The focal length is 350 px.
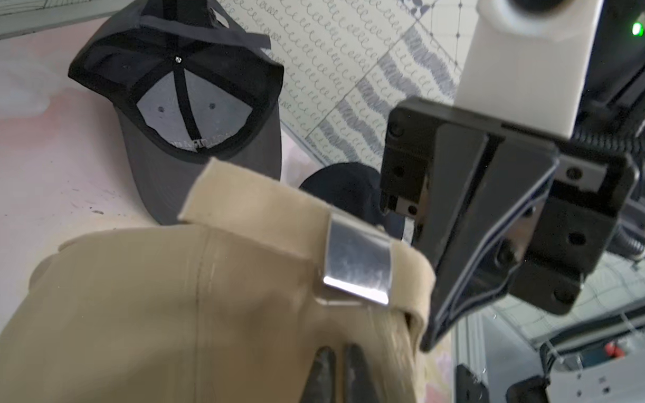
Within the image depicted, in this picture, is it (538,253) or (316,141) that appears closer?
(538,253)

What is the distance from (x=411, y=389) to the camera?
0.296 feet

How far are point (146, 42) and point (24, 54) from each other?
0.119 metres

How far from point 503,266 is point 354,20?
51.3cm

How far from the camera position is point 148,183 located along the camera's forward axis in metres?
0.370

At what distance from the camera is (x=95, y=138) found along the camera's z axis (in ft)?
1.261

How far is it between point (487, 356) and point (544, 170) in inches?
25.80

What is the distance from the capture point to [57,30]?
41.4 centimetres

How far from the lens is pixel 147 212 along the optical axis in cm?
38.5

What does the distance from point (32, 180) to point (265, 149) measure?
222mm

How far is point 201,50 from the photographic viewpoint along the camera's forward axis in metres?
0.468

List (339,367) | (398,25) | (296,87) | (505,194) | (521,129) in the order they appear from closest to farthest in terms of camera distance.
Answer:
(339,367) < (505,194) < (521,129) < (398,25) < (296,87)

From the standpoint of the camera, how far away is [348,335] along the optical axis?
9.5 centimetres

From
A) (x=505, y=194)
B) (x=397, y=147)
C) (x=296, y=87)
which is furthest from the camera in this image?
(x=296, y=87)

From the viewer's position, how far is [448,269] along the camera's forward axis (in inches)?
4.37

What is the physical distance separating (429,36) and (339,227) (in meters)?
0.534

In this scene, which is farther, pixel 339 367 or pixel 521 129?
pixel 521 129

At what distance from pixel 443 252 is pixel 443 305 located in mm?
17

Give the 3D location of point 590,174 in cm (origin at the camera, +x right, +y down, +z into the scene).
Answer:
(10.9, -1.0, 13.8)

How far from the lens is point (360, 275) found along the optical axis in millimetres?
92

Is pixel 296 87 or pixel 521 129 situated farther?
pixel 296 87

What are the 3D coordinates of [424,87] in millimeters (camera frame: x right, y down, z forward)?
(173, -182, 582)

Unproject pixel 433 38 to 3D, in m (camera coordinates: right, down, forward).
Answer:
(0.176, -0.243, 0.536)
